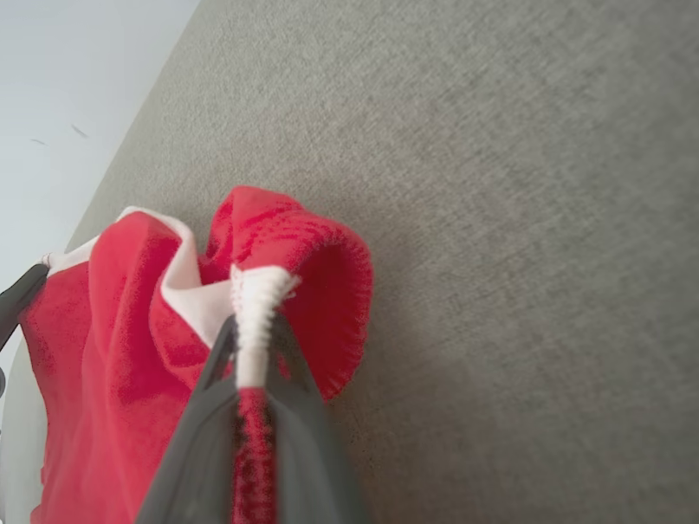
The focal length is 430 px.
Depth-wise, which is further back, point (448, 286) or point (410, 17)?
point (410, 17)
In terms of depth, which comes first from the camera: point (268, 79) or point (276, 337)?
point (276, 337)
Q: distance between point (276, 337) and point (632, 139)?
approximately 0.074 meters
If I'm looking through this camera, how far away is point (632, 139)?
approximately 0.086 meters
